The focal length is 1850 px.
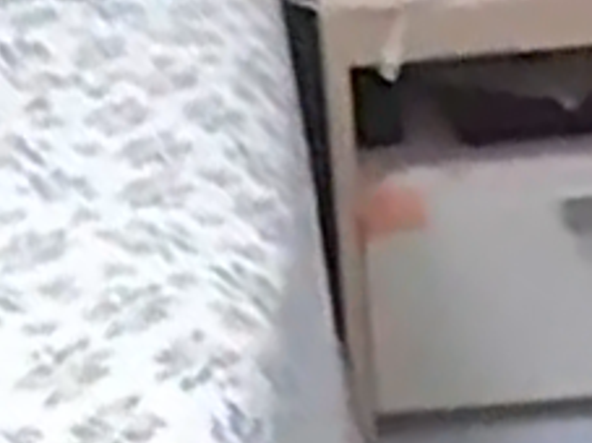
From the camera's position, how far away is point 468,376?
61.51 inches

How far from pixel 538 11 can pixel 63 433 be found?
86.8cm

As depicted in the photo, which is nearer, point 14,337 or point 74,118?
point 14,337

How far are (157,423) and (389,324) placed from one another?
2.815ft

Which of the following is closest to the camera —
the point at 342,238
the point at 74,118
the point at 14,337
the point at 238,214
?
the point at 14,337

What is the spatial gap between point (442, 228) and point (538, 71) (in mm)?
160

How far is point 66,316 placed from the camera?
2.534ft

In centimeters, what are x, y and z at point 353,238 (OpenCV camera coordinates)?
(4.7, 1.4, 151.7)

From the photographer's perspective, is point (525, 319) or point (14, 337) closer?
point (14, 337)

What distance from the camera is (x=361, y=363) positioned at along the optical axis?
155.3 cm

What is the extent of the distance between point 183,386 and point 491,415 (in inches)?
34.73

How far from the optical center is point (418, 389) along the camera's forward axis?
156.2cm

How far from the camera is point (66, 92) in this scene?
3.357 ft

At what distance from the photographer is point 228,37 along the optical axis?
42.80 inches

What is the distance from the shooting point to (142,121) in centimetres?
97.4

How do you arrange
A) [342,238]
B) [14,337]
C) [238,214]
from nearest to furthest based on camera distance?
1. [14,337]
2. [238,214]
3. [342,238]

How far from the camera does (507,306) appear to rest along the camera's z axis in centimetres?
155.2

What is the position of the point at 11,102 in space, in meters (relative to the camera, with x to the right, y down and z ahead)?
(-0.157, -0.066, 1.019)

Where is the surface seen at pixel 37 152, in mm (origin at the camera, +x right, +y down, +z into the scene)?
(-132, -35, 939)

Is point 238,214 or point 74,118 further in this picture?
point 74,118

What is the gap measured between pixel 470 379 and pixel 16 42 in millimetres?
602

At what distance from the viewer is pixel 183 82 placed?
1027 mm

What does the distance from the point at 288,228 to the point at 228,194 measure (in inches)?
1.36
